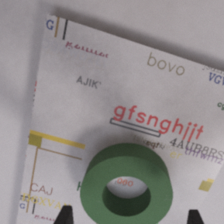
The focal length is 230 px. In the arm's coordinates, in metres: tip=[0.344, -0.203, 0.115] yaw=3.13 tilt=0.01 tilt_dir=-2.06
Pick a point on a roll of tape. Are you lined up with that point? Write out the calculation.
Roll of tape: at (121, 208)
Spot straight below the gripper: (131, 173)
Error right in the picture ≈ -0.006 m
Error up in the picture ≈ -0.022 m
Picture right, in the arm's axes = (cos(yaw), sin(yaw)) = (cos(3.13), sin(3.13)) = (-1.000, 0.012)
Picture up, in the arm's axes = (-sin(yaw), cos(yaw)) = (-0.012, -1.000)
Move = error right × picture right + error up × picture up = -0.006 × (-1.000, 0.012) + (-0.022) × (-0.012, -1.000) = (0.006, 0.022) m
New position = tip + move = (0.344, -0.203) + (0.006, 0.022) = (0.350, -0.181) m
Distance to move = √(0.006² + 0.022²) = 0.023 m
Lined up (within 0.02 m)? 0.023 ≥ 0.02, so no
